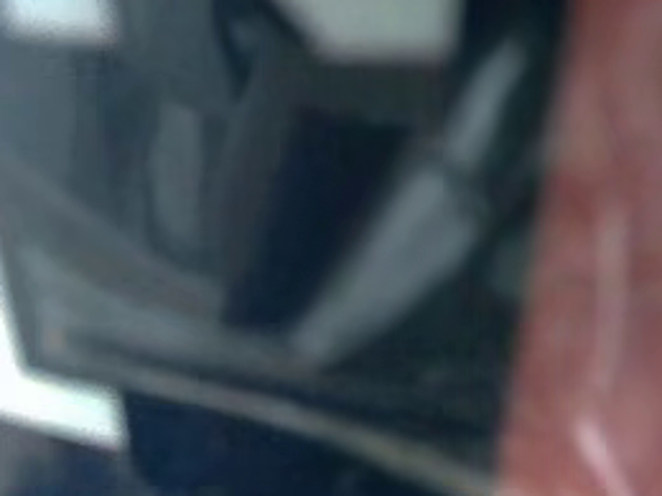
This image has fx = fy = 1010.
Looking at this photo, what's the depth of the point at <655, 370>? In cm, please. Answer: About 4.5 cm.
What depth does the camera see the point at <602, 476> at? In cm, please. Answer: About 4.8 cm.
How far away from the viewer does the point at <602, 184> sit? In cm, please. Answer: About 4.0 cm.
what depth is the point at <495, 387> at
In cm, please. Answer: About 4.5 cm.
